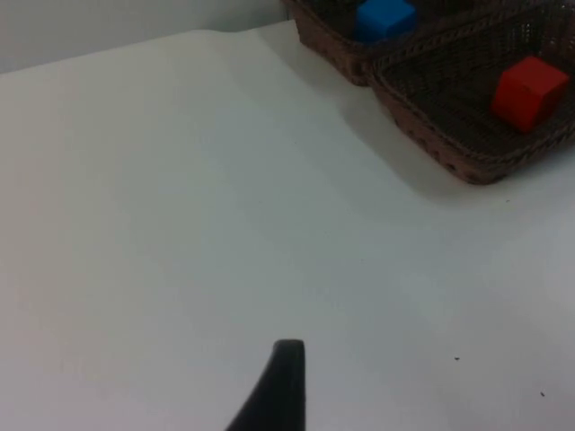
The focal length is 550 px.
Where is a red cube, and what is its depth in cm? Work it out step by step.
Pixel: (528, 89)
Endpoints: (500, 77), (553, 108)
Span in pixels = √((553 - 500)² + (108 - 77)²) = 61 px
Actual span ≈ 6.3 cm
Distance from the camera = focal length × actual span / span in pixels = 550 × 6.3 / 61 = 56.8 cm
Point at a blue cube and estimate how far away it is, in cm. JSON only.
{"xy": [386, 18], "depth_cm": 63.1}
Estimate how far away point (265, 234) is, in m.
0.514
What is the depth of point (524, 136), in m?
0.574
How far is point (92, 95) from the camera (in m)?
0.662
